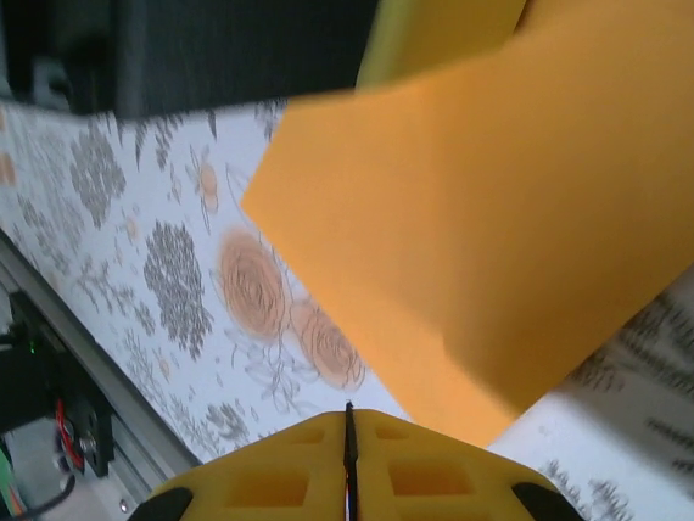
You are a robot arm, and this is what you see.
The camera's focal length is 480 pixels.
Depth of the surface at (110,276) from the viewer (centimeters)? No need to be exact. 27
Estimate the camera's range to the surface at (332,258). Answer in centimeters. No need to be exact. 14
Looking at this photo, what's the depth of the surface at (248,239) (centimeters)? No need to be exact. 17
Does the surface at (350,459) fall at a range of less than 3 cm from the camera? nope
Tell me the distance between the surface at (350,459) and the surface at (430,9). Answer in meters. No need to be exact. 0.07
